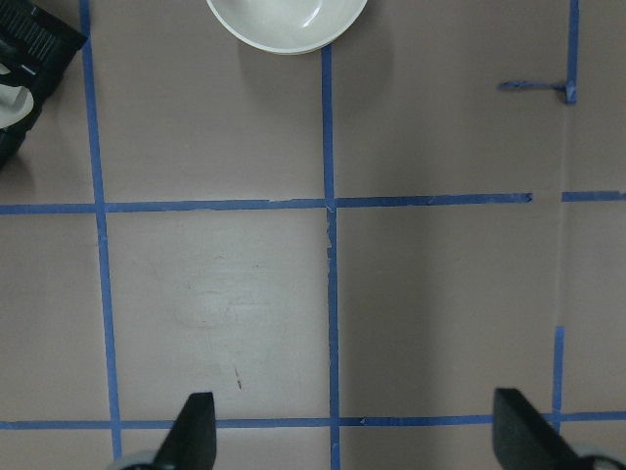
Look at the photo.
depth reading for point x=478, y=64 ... 451 millimeters
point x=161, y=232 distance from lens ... 476 millimeters
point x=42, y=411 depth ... 501 millimeters
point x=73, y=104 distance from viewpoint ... 463 millimeters
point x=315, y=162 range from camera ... 465 millimeters
